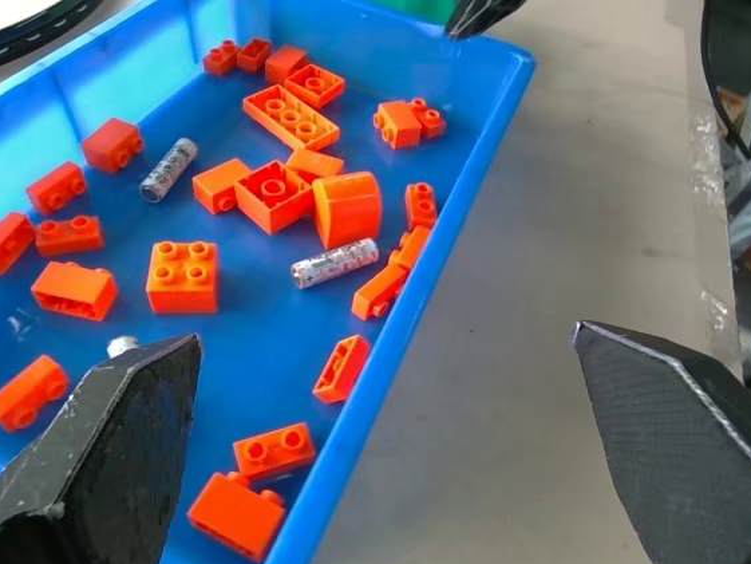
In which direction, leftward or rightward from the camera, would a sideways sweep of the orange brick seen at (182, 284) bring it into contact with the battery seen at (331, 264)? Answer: rightward
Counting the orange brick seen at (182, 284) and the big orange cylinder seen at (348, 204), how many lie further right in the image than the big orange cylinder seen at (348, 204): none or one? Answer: none
